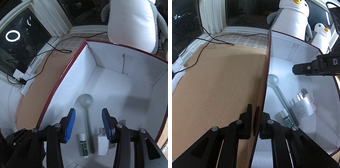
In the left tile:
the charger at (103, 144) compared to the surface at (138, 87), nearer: charger at (103, 144)
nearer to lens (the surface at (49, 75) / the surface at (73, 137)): surface at (73, 137)
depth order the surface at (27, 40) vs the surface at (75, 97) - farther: surface at (27, 40)
